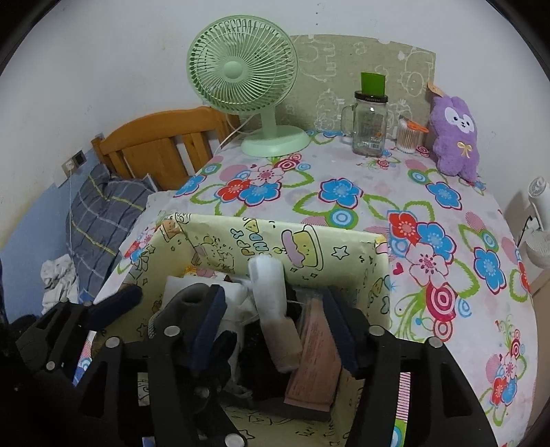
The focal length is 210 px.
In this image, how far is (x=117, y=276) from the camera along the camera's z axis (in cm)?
27.1

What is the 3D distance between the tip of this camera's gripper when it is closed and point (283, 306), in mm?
37

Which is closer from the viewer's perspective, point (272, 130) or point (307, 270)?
point (307, 270)

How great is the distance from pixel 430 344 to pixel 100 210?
1.097 meters

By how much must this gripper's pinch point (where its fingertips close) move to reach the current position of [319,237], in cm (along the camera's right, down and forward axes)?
(3.3, -3.6, 2.5)

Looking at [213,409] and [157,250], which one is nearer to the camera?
[213,409]

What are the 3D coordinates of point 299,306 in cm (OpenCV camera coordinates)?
(2.3, 6.3, 17.9)

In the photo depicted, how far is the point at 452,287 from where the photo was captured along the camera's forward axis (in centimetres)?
18.9

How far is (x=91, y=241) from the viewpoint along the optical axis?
2.125 ft

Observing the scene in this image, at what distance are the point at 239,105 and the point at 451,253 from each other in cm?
44.1

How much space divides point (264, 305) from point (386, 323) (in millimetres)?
92

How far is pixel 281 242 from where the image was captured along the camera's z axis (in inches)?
6.60

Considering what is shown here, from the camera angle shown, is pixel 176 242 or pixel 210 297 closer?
pixel 210 297

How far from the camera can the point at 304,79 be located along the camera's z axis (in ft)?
1.452

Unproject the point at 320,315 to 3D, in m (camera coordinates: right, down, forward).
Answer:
(0.039, 0.066, 0.163)

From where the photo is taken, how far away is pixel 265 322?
15.2 centimetres

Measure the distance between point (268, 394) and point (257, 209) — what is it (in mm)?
261

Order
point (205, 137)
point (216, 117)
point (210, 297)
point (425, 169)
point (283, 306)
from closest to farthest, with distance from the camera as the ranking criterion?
point (210, 297)
point (283, 306)
point (425, 169)
point (216, 117)
point (205, 137)

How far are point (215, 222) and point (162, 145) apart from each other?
0.751 meters

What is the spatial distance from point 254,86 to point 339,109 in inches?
11.11

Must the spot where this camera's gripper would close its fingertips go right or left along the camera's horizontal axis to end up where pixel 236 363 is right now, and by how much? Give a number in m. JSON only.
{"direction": "left", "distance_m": 0.028}

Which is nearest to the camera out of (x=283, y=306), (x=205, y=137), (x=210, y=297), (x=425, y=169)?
(x=210, y=297)

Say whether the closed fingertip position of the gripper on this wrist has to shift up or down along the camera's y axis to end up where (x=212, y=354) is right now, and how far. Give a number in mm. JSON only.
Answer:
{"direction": "down", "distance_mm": 22}

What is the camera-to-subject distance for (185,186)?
0.419m

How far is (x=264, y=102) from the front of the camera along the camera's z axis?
349 millimetres

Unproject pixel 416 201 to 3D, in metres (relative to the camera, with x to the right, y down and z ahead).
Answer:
(0.246, -0.059, 0.300)

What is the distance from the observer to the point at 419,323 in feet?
0.573
